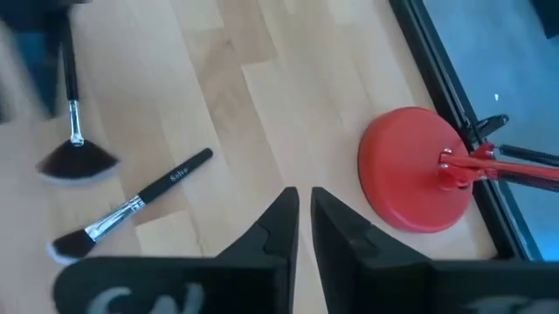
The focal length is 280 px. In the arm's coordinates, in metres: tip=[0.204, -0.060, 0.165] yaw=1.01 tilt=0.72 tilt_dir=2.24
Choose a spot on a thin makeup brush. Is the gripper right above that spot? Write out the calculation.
Thin makeup brush: pixel (68, 249)
Going straight down, the gripper lands at: (239, 230)
Error right in the picture ~ -0.134 m
Error up in the picture ~ -0.017 m
Picture right, in the arm's axes = (cos(yaw), sin(yaw)) = (cos(1.01), sin(1.01)) = (0.532, 0.847)
Picture up, in the arm's axes = (-sin(yaw), cos(yaw)) = (-0.847, 0.532)
Move = error right * picture right + error up * picture up = -0.134 * (0.532, 0.847) + (-0.017) * (-0.847, 0.532) = (-0.057, -0.123) m
New position = tip + move = (0.204, -0.060) + (-0.057, -0.123) = (0.147, -0.183) m
Length of the move = sqrt((-0.057)**2 + (-0.123)**2) = 0.136 m
Lined up (within 0.02 m)? 0.136 >= 0.02, so no
